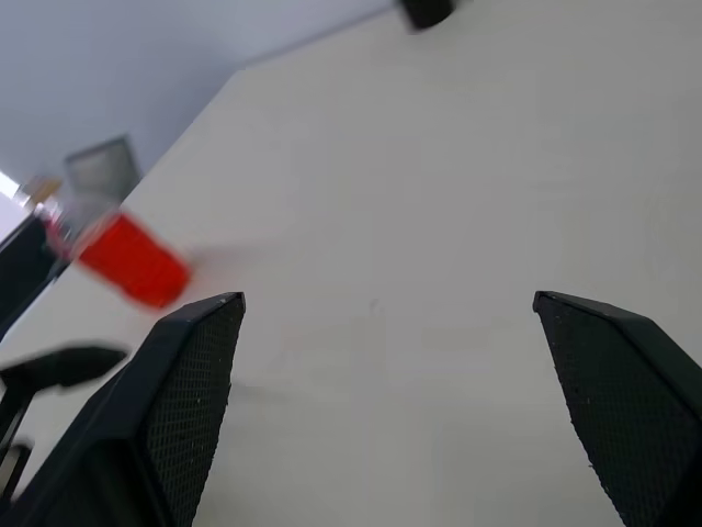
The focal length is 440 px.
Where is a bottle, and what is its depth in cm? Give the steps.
Position in the image: (91, 233)
Opposite edges: (101, 277), (134, 220)
Apparent size = √((134 − 101)² + (277 − 220)²) = 66 px
Real size ≈ 6.0 cm
Depth = focal length × real size / apparent size = 440 × 6.0 / 66 = 40.0 cm
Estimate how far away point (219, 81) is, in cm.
89.1
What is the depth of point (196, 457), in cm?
7.2
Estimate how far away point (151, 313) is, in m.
0.447
